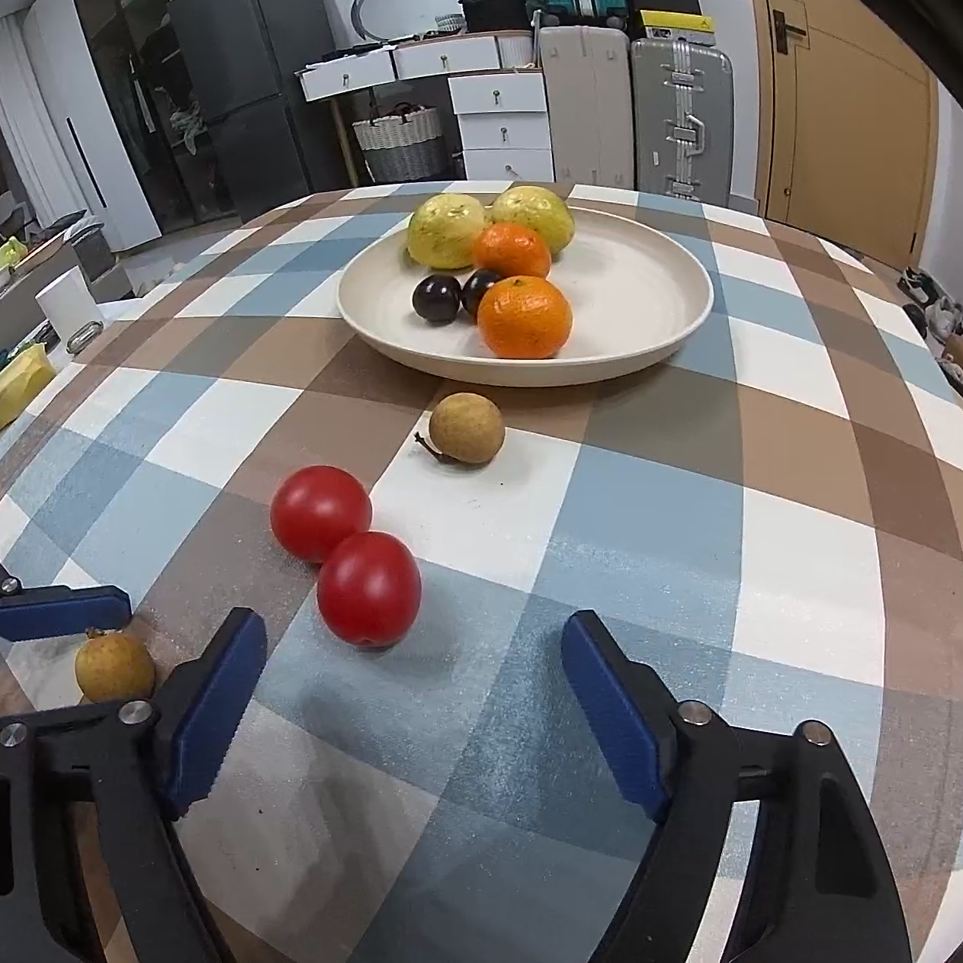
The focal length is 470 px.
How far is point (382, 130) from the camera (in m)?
1.37
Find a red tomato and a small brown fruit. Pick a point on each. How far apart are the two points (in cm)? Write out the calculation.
Red tomato: pixel (371, 576), depth ≈ 11.8 cm
Small brown fruit: pixel (113, 665), depth ≈ 11.6 cm
Difference in the image plane ≈ 8.7 cm
Depth difference = 11.8 − 11.6 = 0.2 cm
Straight-line distance = √(difference in the image plane² + depth difference²) = √(8.7² + 0.2²) = 8.7 cm
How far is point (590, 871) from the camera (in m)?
0.08
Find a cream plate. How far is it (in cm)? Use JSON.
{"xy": [638, 293], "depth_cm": 21.8}
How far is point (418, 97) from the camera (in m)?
1.48
